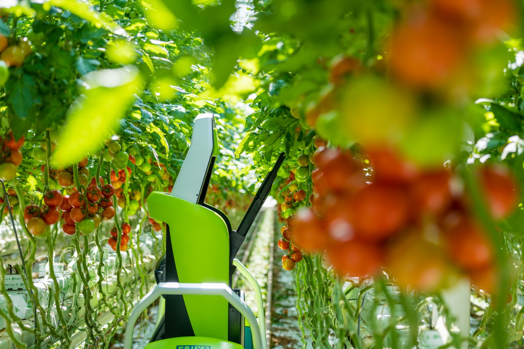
What's the length of the vector from the blurred green leaf at (96,117) to the cluster of red tomatoes at (400,218)?
Options: 5.4 cm | 11.6 cm | 25.3 cm
25.3 cm

How wide is the ripe red tomato at (425,52), so I know how far to open the claw?
Options: 2.0 cm | 5.5 cm | 3.3 cm
5.5 cm

Test: the blurred green leaf at (96,117) width greater than 1.6 cm?
Options: No | Yes
Yes

How far does the camera sit from the cluster of red tomatoes at (400,218)?
Options: 105.3 cm | 27.9 cm | 43.4 cm | 67.6 cm
43.4 cm

Please tell me how long the blurred green leaf at (96,117) is.
Options: 9.8 cm | 15.1 cm
9.8 cm

Need depth of the ripe red tomato at (425,52) from the camera.
Options: 303.2 cm | 76.6 cm | 38.5 cm | 152.3 cm
38.5 cm

